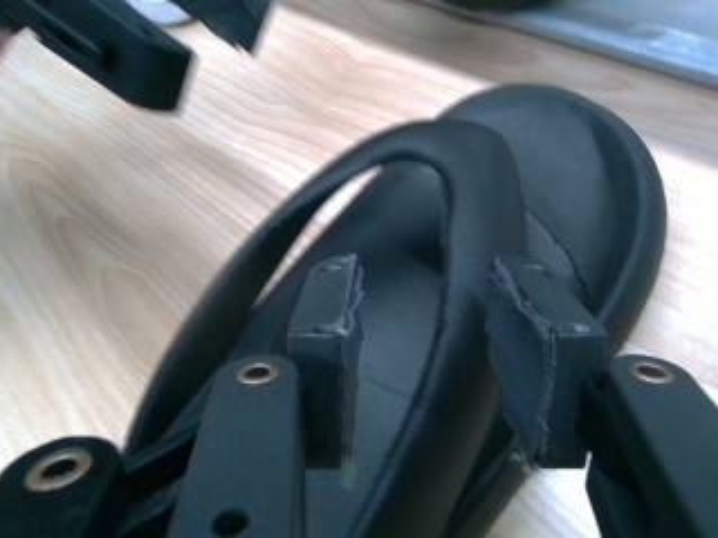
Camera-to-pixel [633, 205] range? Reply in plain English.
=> Around 16.7 cm.
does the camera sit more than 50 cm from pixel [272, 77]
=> nope
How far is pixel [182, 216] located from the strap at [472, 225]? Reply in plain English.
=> Close to 18.4 cm.
